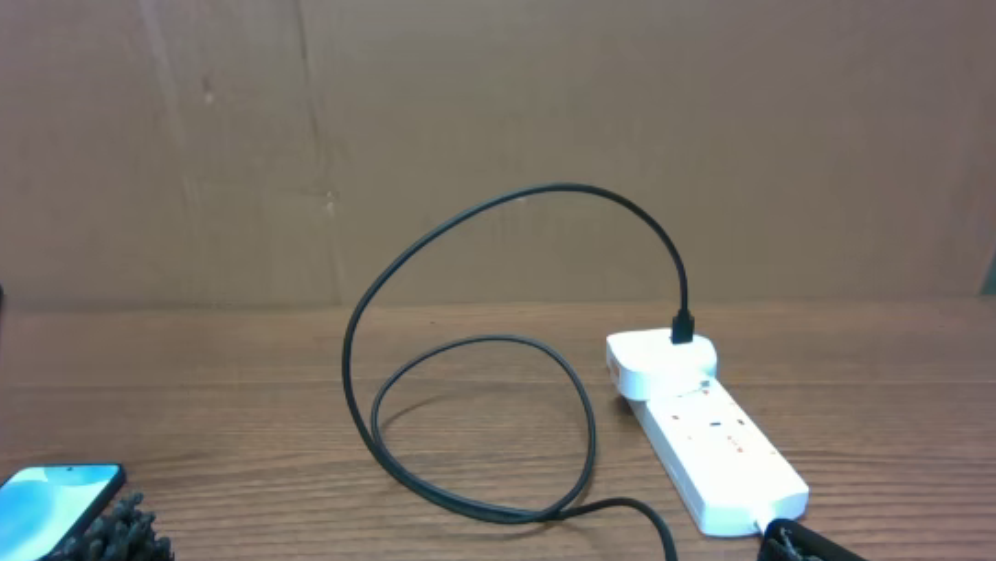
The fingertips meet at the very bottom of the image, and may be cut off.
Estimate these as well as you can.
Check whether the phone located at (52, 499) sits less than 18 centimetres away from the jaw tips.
no
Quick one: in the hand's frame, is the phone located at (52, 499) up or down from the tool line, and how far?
down: 17.9 centimetres
